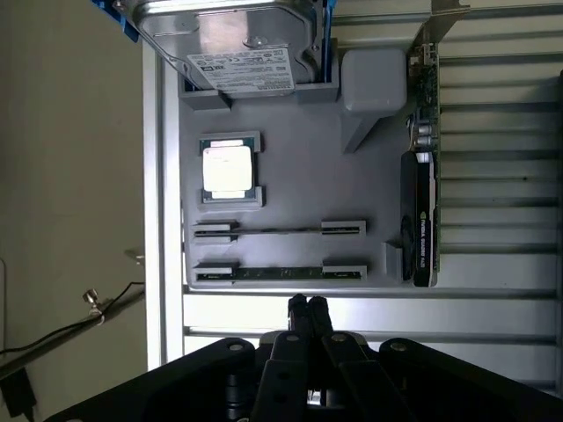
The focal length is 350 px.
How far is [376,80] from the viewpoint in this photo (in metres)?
0.16

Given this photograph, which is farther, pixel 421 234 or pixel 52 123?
pixel 52 123

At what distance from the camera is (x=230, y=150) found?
29.0 centimetres

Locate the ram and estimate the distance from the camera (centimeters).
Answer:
(280, 273), 28.8 centimeters

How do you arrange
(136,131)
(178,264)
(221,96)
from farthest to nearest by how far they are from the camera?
(136,131), (178,264), (221,96)

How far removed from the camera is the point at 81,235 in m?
1.26

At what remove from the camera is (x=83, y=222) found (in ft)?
4.12

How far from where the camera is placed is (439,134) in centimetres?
21.4

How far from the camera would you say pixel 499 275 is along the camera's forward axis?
29.2 centimetres

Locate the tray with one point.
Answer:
(299, 176)

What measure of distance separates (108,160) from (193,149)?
1.09 m

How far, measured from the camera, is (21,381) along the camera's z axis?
129.2 centimetres

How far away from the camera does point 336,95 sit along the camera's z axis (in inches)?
10.92

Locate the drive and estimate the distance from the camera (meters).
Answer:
(233,45), 0.197 meters

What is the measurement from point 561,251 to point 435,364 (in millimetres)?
262

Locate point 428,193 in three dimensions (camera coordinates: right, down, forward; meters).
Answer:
(0.093, -0.013, 0.218)

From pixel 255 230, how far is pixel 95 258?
1.16 m

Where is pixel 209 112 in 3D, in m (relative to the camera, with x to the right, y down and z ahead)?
(-0.063, -0.090, 0.306)

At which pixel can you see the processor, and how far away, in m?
(230,170), 0.291 m

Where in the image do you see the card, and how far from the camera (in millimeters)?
(421,221), 220 millimeters

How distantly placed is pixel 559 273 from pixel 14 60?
171.5 cm

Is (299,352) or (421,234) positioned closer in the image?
(299,352)
